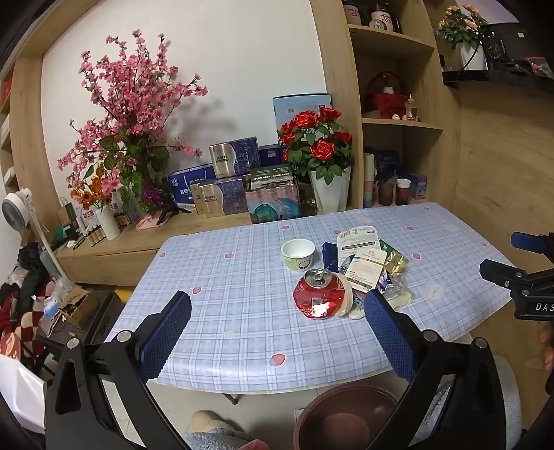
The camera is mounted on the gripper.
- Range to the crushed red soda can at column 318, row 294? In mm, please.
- 367 mm
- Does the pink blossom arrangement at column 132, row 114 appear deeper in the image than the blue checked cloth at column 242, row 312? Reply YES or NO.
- YES
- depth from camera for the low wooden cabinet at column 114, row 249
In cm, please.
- 88 cm
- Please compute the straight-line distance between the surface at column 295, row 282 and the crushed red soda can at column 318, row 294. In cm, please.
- 15 cm
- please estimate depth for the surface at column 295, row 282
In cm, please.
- 51 cm
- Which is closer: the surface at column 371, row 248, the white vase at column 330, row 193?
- the surface at column 371, row 248
